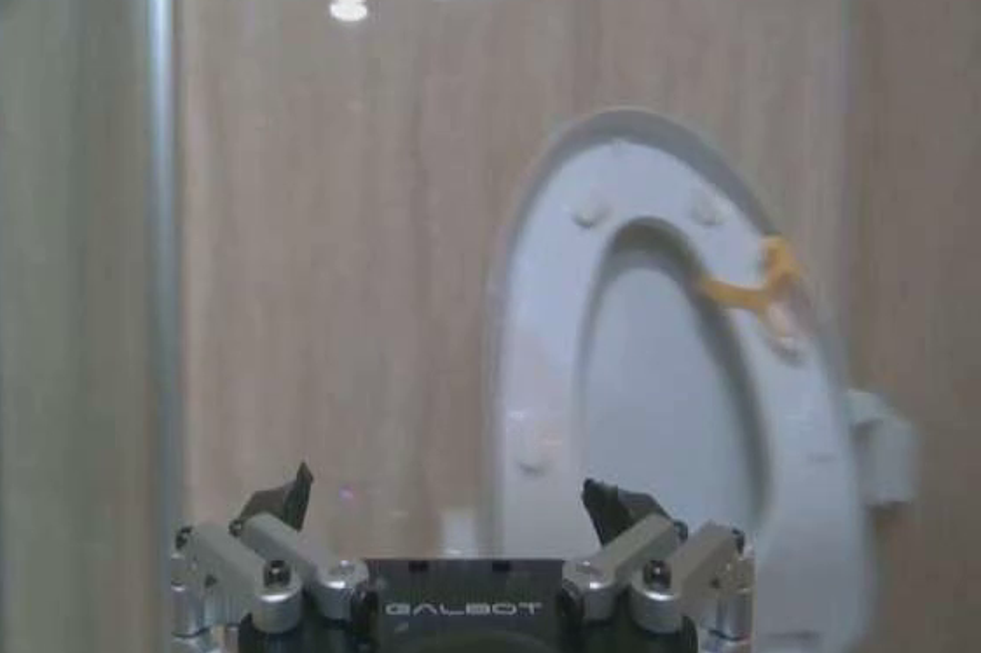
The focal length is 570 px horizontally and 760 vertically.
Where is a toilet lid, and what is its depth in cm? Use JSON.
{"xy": [650, 374], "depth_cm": 61.8}
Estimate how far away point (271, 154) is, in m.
0.832
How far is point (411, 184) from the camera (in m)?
0.852
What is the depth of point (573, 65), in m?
0.866
